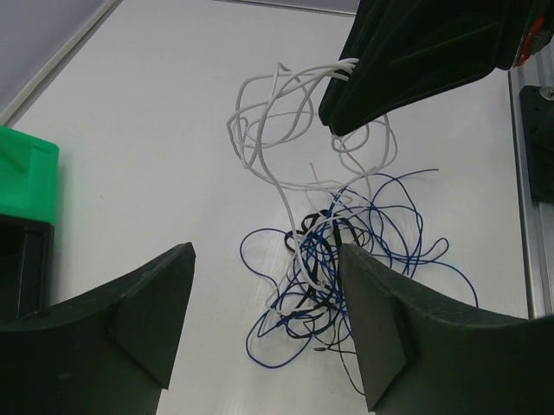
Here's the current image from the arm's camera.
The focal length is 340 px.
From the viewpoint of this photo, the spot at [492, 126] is 46.8 cm away.
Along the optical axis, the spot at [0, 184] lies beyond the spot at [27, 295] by 11.2 cm.
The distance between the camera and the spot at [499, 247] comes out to 37.8 cm.
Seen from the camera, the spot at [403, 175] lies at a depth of 43.1 cm.
